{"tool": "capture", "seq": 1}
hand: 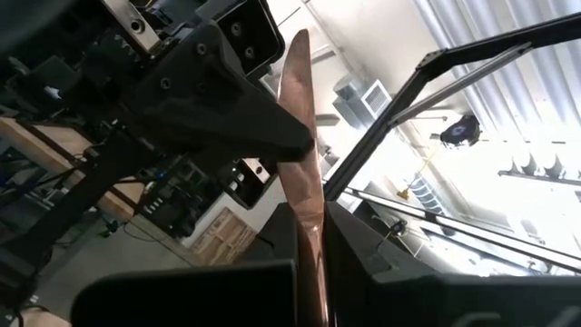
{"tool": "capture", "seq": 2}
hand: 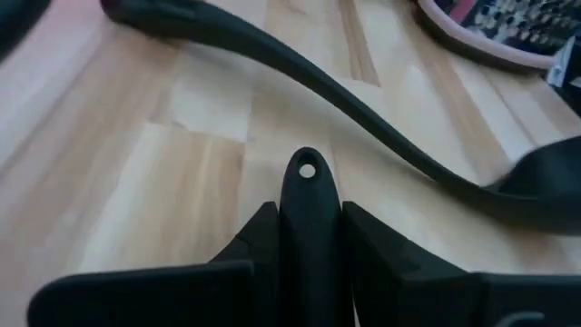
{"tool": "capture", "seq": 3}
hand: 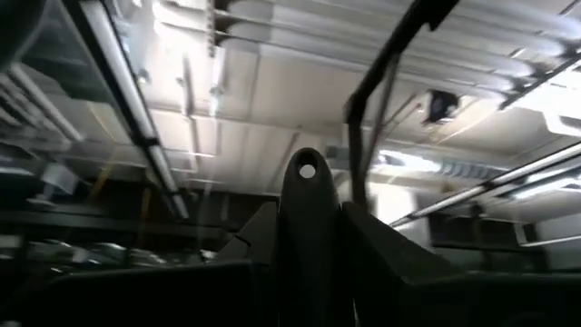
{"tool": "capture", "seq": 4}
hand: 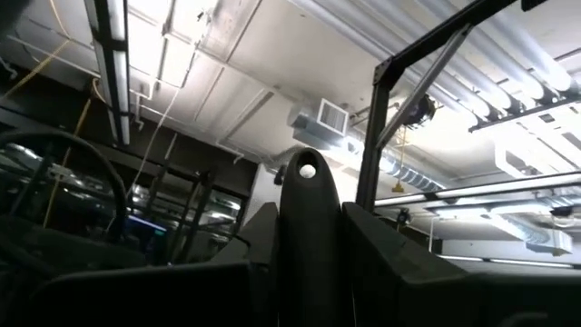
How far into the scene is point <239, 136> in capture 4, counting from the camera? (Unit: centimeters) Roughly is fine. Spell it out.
four hundred fifty-seven centimetres

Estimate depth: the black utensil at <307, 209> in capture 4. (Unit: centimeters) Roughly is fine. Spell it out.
ten centimetres

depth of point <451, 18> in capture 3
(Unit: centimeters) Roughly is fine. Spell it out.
one hundred fifty-one centimetres

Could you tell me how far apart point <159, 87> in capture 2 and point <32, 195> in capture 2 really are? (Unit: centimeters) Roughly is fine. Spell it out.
six centimetres

